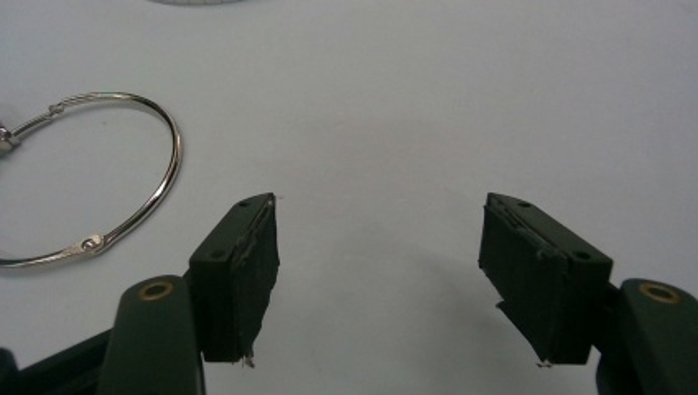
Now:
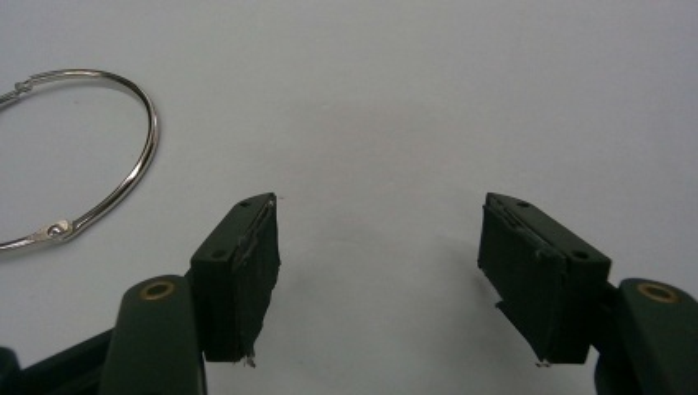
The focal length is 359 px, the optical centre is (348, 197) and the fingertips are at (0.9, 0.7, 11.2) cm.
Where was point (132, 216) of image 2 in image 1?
[158, 231]
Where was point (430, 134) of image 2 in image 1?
[437, 150]
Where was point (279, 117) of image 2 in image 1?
[294, 135]
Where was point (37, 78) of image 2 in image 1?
[67, 101]
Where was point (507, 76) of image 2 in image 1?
[512, 96]
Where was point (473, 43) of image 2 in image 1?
[479, 65]
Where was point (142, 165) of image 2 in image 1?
[167, 183]
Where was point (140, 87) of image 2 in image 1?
[164, 108]
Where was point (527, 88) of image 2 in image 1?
[531, 106]
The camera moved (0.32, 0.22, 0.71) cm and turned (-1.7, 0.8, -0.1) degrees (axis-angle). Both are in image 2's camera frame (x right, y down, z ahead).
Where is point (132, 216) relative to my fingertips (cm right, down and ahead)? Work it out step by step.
Match in image 1: (158, 231)
Lens distortion: small
Corrected for the turn = (158, 231) rotated by (1.7, -0.8, 0.1) degrees = (152, 220)
Shift in x = 152 - 132 = 20 px
Pixels from centre = 152 - 348 = -196 px
Depth = (focal length * move right - pixels from centre * move ahead) / shift = (359 * 0.32 - (-196) * 0.71) / 20 = (114.88 - (-139.16)) / 20 = 254.04 / 20 = 12.7 cm
Right of the camera = (x - centre x) * depth / focal length = (132 - 348) * 12.7 / 359 = -7.6 cm
Down from the camera = (y - centre y) * depth / focal length = (216 - 197) * 12.7 / 359 = 0.7 cm
From the fingertips = (right, down, depth) - fingertips = (-7.6, 0.7, 12.7) - (0.9, 0.7, 11.2) = (-8.5, 0.0, 1.5) cm
Is that point where the fingertips would close? no
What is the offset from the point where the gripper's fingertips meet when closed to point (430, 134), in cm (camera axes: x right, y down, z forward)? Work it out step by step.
Match in image 1: (437, 150)
Lens distortion: small
Corrected for the turn = (437, 150) rotated by (1.7, -0.8, 0.1) degrees = (432, 139)
Shift in y = 139 - 134 = 5 px, too small to triangulate
Depth: about 14.2 cm
Right of the camera = (x - centre x) * depth / focal length = (430 - 348) * 14.2 / 359 = 3.2 cm
Down from the camera = (y - centre y) * depth / focal length = (134 - 197) * 14.2 / 359 = -2.5 cm
From the fingertips = (right, down, depth) - fingertips = (3.2, -2.5, 14.2) - (0.9, 0.7, 11.2) = (2.3, -3.2, 3.0) cm
Is that point where the fingertips would close? no
